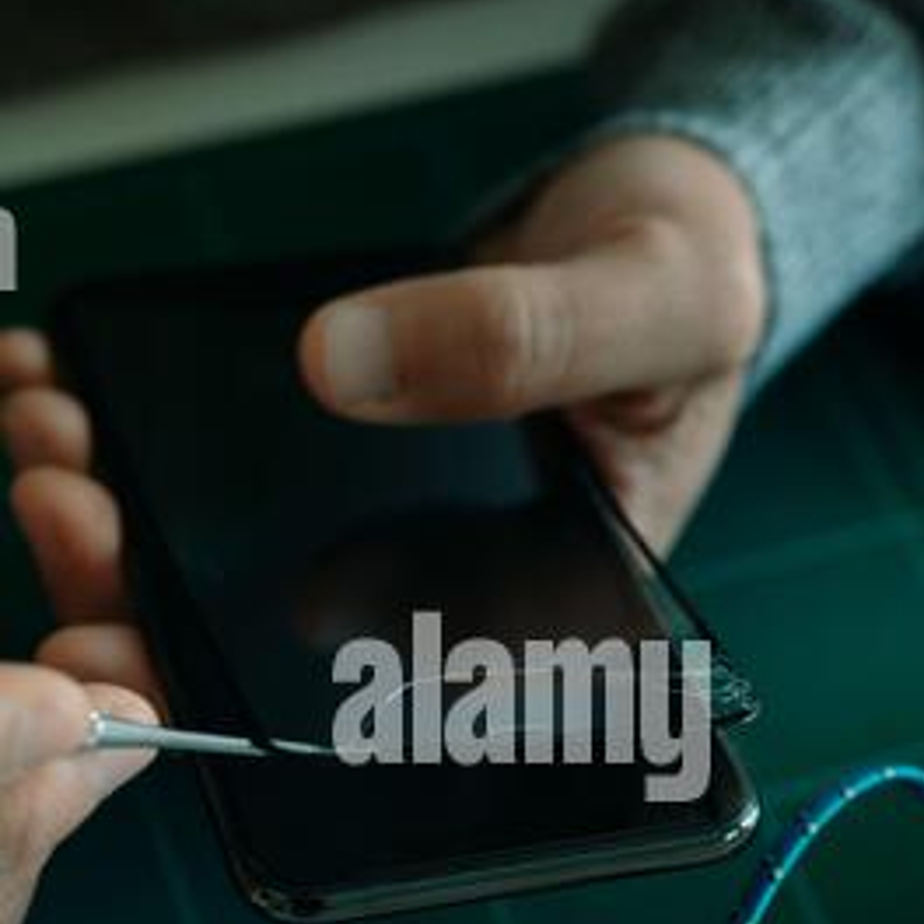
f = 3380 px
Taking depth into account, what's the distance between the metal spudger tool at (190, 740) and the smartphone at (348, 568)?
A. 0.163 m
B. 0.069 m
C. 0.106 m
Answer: B
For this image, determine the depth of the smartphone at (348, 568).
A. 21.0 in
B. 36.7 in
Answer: A
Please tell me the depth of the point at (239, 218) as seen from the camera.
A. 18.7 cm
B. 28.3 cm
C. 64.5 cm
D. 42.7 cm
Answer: C
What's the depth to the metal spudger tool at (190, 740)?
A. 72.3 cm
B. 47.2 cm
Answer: B
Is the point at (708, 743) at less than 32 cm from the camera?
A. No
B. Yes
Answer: A
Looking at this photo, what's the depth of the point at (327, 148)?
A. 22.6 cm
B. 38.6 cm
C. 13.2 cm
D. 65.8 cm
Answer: D
